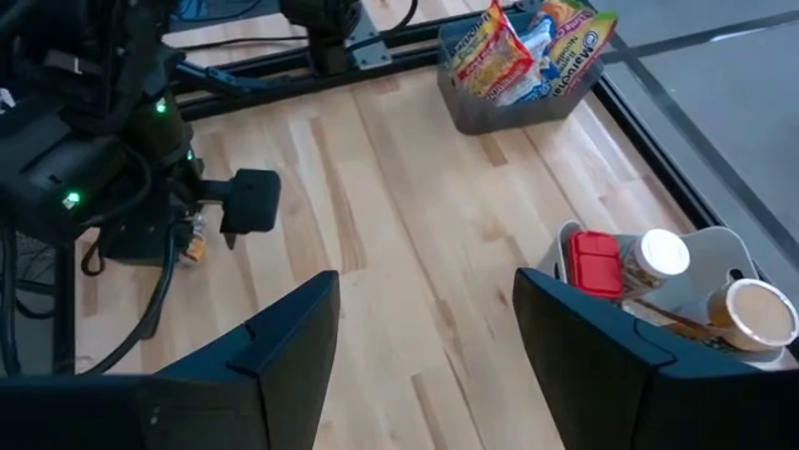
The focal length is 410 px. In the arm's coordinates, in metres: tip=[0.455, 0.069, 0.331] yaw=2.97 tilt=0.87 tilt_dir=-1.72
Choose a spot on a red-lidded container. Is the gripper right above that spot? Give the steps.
Red-lidded container: pixel (594, 261)
Spot straight below the gripper: (417, 405)
Error right in the picture ≈ 0.172 m
Error up in the picture ≈ 0.120 m
Picture right, in the arm's axes = (cos(yaw), sin(yaw)) = (cos(2.97), sin(2.97)) = (-0.985, 0.171)
Picture up, in the arm's axes = (-sin(yaw), cos(yaw)) = (-0.171, -0.985)
Move = error right × picture right + error up × picture up = 0.172 × (-0.985, 0.171) + 0.120 × (-0.171, -0.985) = (-0.190, -0.089) m
Target = tip + move = (0.455, 0.069) + (-0.190, -0.089) = (0.265, -0.020) m
Distance to move = √((-0.190)² + (-0.089)²) = 0.210 m
Lined up (within 0.02 m)? 0.210 ≥ 0.02, so no
